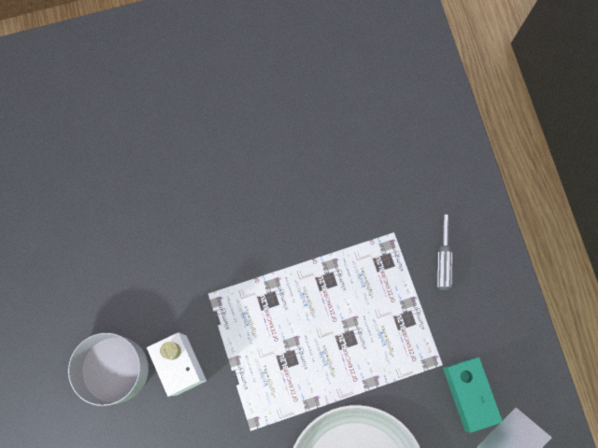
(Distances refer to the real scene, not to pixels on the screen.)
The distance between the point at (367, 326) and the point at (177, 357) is 285 mm.
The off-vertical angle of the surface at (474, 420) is 90°.
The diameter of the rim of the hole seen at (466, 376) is 18 mm.
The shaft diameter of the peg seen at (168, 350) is 24 mm.
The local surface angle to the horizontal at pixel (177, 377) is 0°.
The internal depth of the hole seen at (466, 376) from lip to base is 24 mm.
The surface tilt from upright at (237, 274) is 90°.
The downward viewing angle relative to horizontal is 78°.
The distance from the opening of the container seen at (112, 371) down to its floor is 61 mm.
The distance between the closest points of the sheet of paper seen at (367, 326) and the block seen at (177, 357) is 40 mm.
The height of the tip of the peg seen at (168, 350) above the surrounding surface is 33 mm.
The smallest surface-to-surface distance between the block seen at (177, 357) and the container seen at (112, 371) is 17 mm.
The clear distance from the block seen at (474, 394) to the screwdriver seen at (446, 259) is 104 mm.
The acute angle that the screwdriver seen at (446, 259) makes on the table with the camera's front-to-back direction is 4°.
